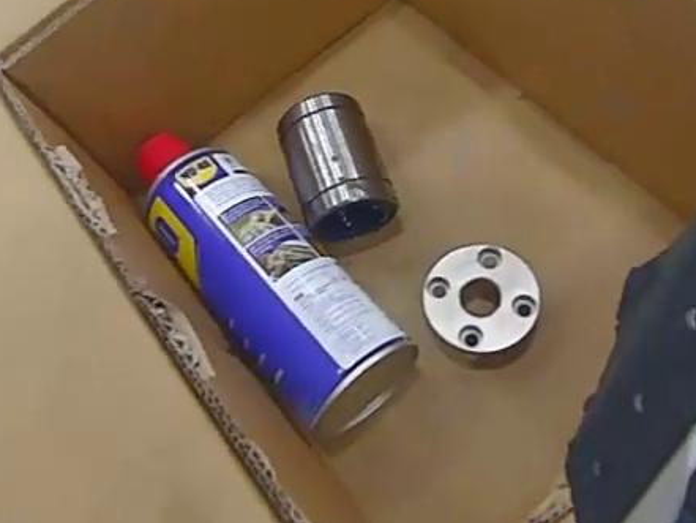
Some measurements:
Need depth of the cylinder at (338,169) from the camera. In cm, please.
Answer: 40.8 cm
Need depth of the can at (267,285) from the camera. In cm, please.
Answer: 36.8 cm
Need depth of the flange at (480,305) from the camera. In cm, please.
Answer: 39.8 cm
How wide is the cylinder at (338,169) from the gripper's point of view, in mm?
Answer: 52 mm
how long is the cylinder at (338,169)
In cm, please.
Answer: 9.2 cm
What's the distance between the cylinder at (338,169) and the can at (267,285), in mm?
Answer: 80 mm
